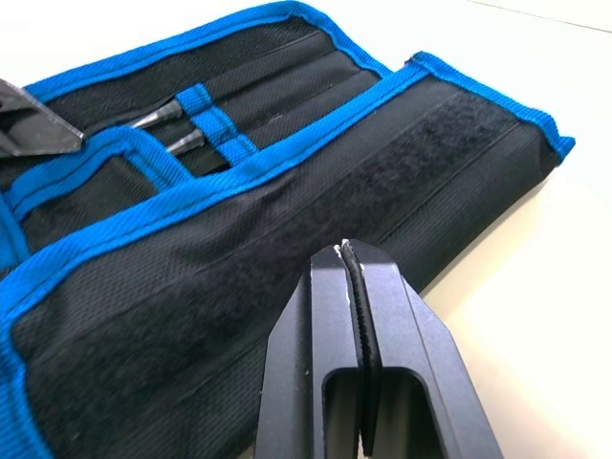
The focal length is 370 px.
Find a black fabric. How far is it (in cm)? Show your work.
Pixel: (118, 186)
Edges: (23, 228), (139, 173)
Apparent size = sqrt((139 - 23)^2 + (228 - 173)^2) = 128 px
Physical size ≈ 4.5 cm
Depth = focal length * physical size / apparent size = 370 * 4.5 / 128 = 13.0 cm
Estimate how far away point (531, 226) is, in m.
0.136
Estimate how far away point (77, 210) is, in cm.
12.6
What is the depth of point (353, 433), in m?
0.058
